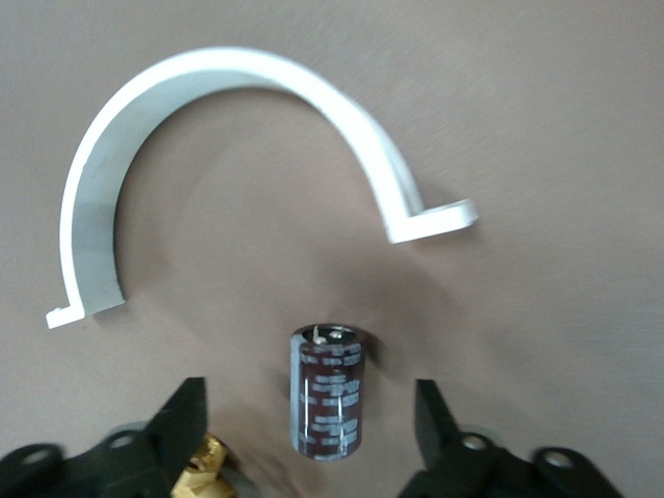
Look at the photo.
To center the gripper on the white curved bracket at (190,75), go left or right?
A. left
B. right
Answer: A
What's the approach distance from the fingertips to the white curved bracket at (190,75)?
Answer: 0.6 cm.
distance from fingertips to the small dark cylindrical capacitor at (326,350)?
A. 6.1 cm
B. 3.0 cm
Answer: B
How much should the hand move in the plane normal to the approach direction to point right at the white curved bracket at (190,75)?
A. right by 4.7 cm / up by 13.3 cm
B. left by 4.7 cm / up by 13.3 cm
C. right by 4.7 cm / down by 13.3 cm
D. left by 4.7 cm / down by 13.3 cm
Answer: B
